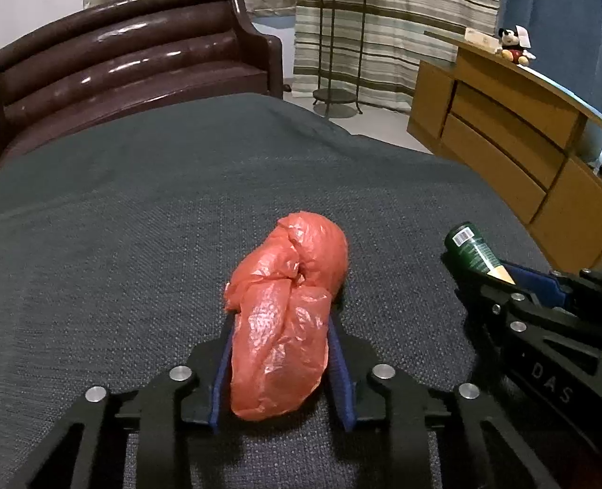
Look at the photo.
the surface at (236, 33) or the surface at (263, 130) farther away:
the surface at (236, 33)
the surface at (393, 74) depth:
1.63m
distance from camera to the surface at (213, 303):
0.14m
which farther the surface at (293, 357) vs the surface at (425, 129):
the surface at (425, 129)
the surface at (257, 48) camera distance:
1.36m
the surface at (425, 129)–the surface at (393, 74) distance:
0.54m
